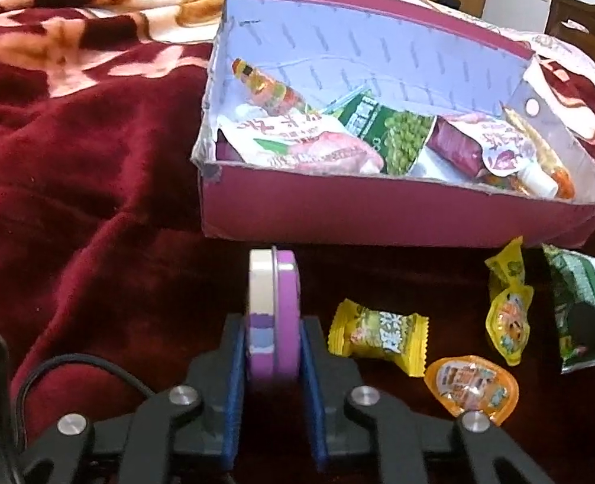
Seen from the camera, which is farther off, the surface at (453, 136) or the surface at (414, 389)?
the surface at (453, 136)
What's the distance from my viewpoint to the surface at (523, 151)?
8.6 inches
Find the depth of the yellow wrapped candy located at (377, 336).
6.1 inches
